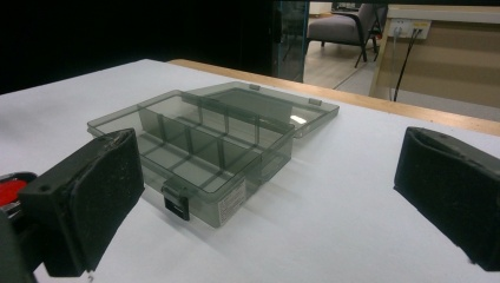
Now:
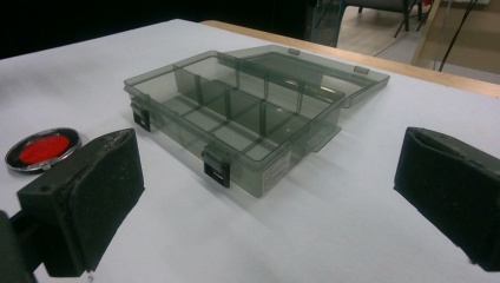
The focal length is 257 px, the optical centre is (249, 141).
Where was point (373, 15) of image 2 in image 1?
[334, 49]
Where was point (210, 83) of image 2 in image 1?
[172, 121]
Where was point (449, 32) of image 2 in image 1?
[398, 63]
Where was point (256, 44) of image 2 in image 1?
[220, 81]
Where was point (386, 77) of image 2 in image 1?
[335, 107]
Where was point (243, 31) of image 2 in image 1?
[209, 68]
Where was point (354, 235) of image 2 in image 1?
[305, 256]
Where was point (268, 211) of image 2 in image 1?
[226, 240]
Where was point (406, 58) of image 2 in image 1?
[366, 86]
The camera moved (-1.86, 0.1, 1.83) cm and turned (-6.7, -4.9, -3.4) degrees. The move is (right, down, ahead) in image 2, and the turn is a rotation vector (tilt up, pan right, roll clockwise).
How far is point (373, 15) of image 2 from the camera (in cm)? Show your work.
In image 1: (334, 49)
Lens distortion: small
Without the rotation = (334, 49) rotated by (6.7, 4.9, 3.4) degrees = (371, 16)
Parallax in x = 371 − 373 = -2 px, too small to triangulate
Depth ≈ 346.2 cm
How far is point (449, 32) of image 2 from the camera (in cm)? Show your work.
In image 1: (398, 63)
Lens distortion: small
Without the rotation = (398, 63) rotated by (6.7, 4.9, 3.4) degrees = (442, 34)
Parallax in x = 442 − 449 = -7 px, too small to triangulate
Depth ≈ 117.3 cm
